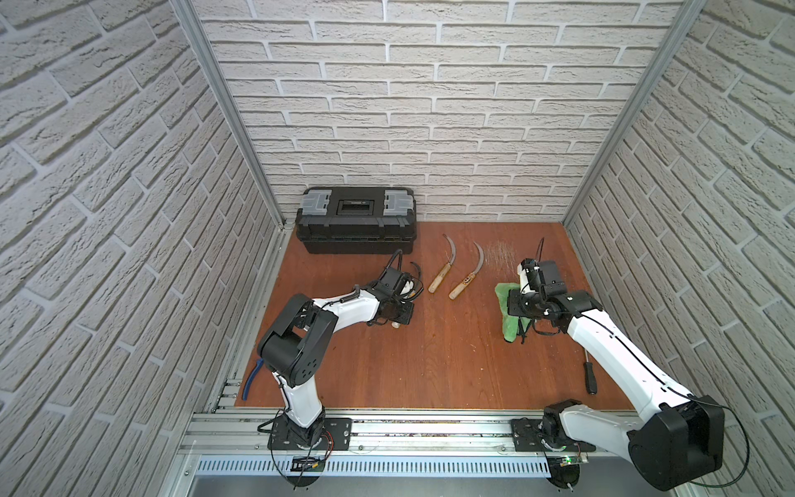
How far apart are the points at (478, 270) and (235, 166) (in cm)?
87.5
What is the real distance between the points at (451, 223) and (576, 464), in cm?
85.2
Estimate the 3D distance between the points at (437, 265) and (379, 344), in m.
0.35
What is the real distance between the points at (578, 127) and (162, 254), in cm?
120.5
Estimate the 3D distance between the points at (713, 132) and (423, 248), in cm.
81.8
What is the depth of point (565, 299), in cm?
57.4
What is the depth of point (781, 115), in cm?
53.4
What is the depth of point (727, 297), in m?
0.63
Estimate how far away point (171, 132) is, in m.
0.69
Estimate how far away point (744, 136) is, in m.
0.60
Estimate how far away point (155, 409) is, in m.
0.66
